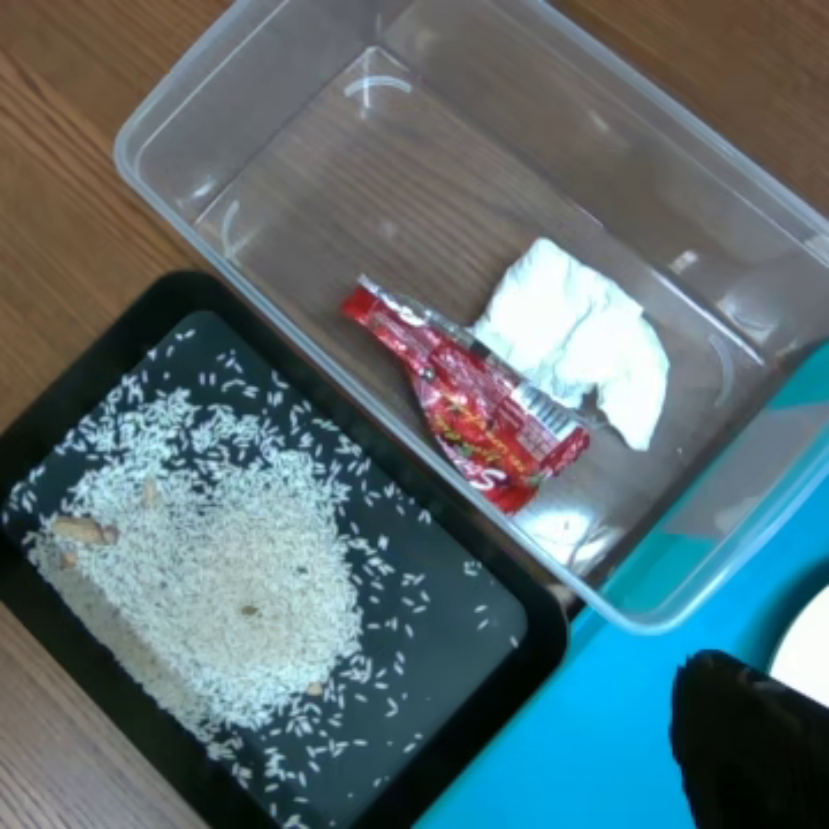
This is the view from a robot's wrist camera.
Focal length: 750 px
sensor-to-red wrapper at pixel 510,436 distance - 36.3 centimeters
approach-axis distance from the gripper tips to the white napkin at pixel 560,325 - 28.3 centimeters
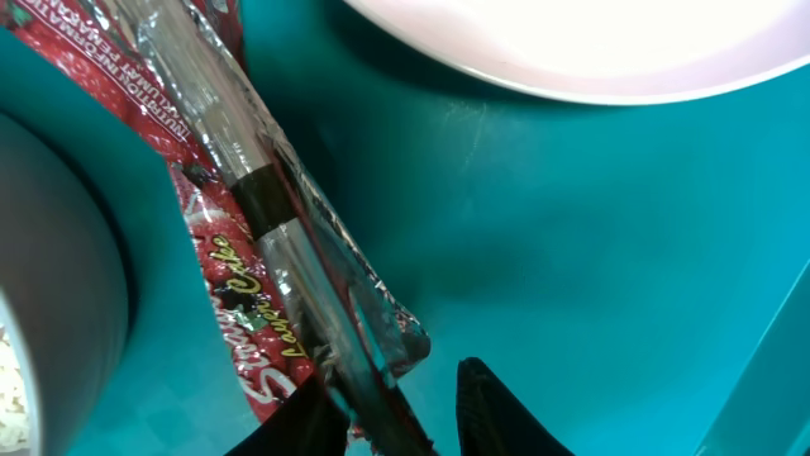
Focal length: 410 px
sensor-to-plate at pixel 586,51 distance - 9.1 centimeters
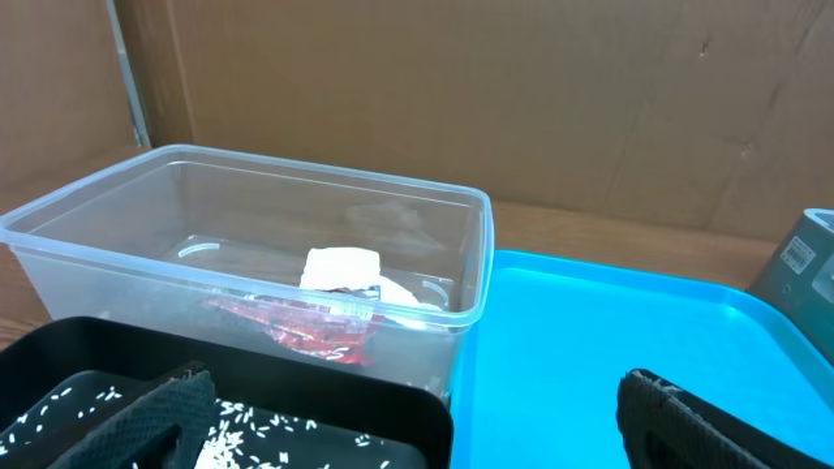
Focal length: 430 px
sensor-to-black tray at pixel 85,353 distance - 28.6 centimeters
